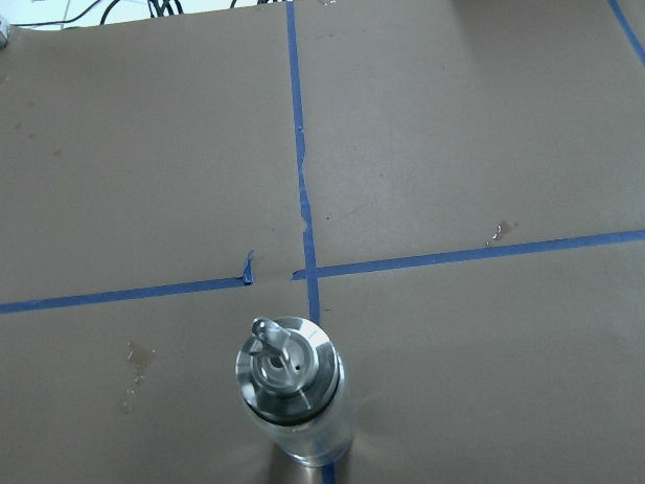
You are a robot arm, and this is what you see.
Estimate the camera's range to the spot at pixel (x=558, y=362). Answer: 39.5 cm.
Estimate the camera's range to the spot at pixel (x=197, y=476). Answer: 36.7 cm.
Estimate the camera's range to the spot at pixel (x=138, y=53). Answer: 60.9 cm.
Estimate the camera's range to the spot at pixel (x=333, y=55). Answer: 58.6 cm.
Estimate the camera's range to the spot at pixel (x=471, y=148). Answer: 50.6 cm.
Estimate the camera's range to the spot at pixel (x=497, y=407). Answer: 38.0 cm.
